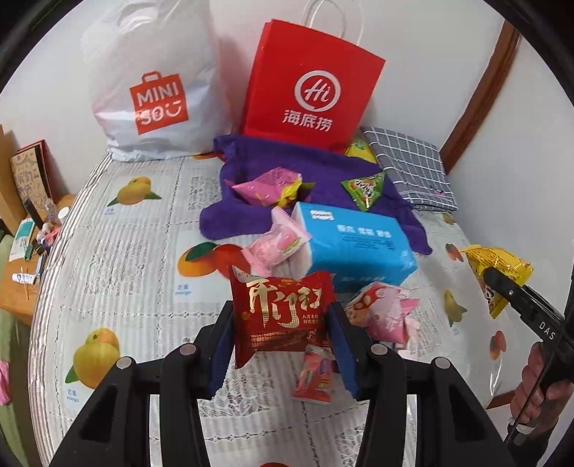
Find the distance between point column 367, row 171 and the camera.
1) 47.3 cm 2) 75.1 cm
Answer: 1) 47.3 cm
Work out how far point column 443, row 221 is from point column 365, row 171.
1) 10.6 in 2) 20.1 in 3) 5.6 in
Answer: 1) 10.6 in
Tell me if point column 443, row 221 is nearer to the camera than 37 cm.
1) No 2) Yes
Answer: 1) No
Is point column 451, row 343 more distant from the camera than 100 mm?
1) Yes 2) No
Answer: 1) Yes
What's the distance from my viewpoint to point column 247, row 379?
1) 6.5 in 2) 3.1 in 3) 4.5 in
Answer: 1) 6.5 in
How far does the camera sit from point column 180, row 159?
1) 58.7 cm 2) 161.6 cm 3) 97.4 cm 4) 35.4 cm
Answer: 4) 35.4 cm
